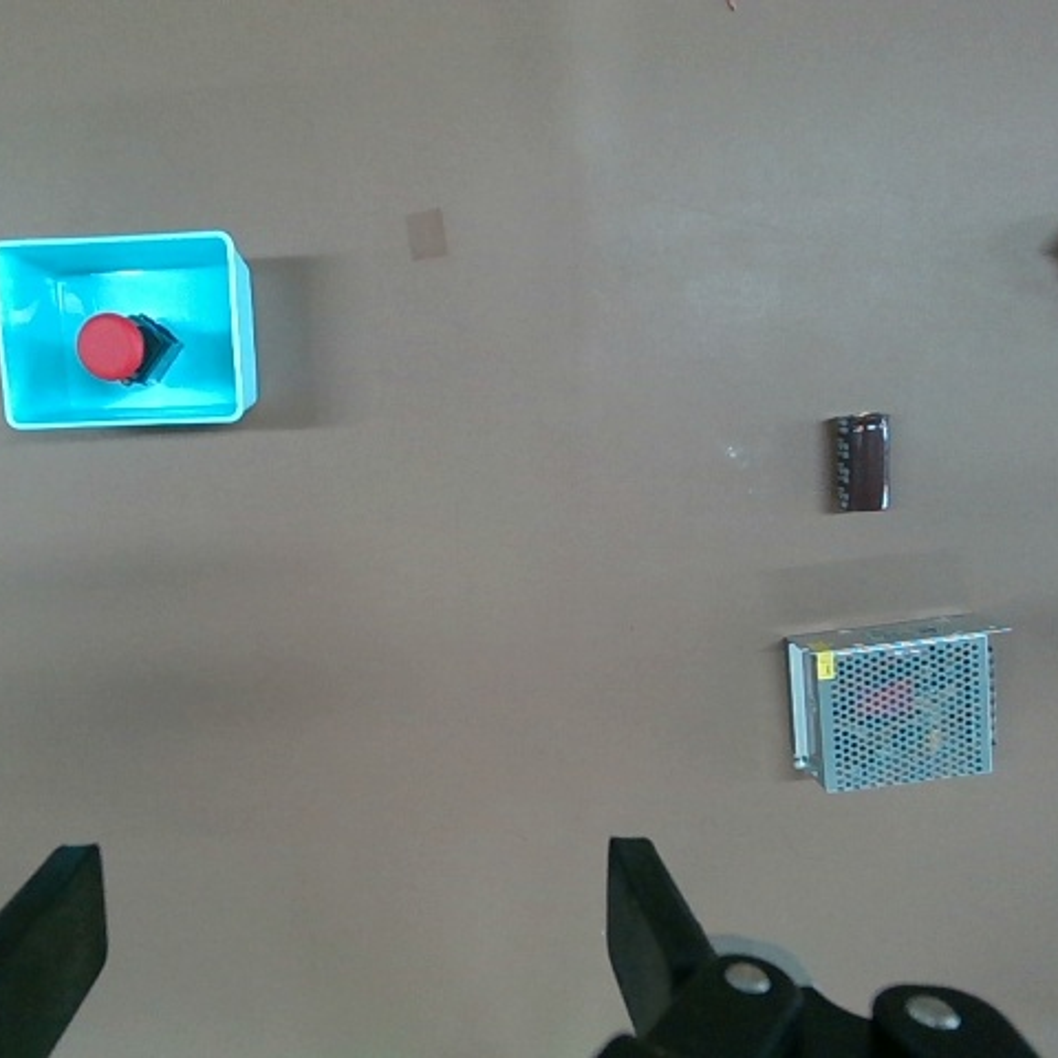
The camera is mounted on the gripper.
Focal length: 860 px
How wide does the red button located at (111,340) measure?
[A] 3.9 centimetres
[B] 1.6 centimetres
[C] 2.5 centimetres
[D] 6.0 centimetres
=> [A] 3.9 centimetres
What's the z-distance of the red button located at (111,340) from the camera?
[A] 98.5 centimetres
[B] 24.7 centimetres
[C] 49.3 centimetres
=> [C] 49.3 centimetres
